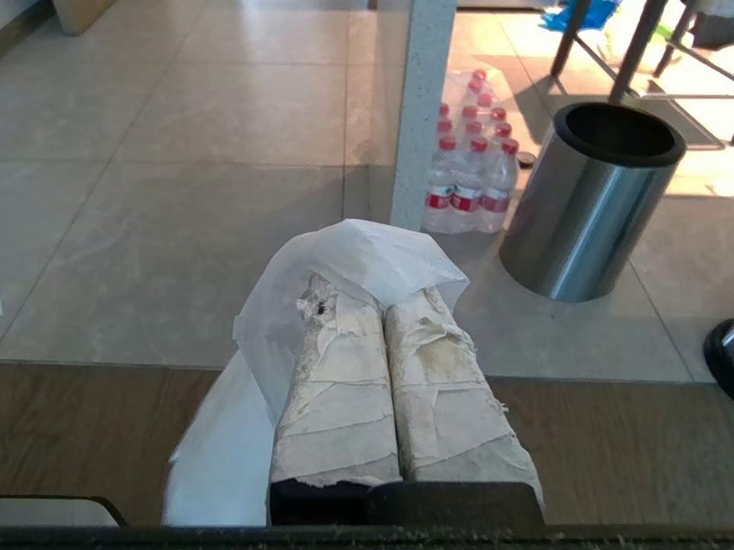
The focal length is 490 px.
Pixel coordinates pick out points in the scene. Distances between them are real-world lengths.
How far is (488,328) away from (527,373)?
11.3cm

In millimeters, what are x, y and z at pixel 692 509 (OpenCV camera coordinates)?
(482, 349, 768)

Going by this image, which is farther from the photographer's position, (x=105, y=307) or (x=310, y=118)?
(x=310, y=118)

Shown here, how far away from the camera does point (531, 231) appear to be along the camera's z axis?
38.96 inches

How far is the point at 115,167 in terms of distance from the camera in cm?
126.8

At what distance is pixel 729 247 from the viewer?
1.18 m

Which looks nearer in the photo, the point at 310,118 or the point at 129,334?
the point at 129,334

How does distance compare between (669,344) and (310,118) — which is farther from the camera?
(310,118)

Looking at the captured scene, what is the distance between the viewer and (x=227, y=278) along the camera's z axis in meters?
1.02

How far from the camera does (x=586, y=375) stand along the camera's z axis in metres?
0.92

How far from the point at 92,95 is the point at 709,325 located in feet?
5.83

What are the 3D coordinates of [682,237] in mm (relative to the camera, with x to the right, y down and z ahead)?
(728, -87, 1200)

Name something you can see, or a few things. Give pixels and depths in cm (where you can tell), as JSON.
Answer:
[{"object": "steel bin", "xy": [586, 205], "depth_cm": 88.1}, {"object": "trash bag", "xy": [366, 256]}]

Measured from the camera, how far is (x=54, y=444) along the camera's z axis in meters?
0.75

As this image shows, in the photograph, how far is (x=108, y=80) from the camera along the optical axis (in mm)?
1608

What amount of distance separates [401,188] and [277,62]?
4.489 feet

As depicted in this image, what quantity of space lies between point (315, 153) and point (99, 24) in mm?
1312

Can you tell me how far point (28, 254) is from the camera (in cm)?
102.8
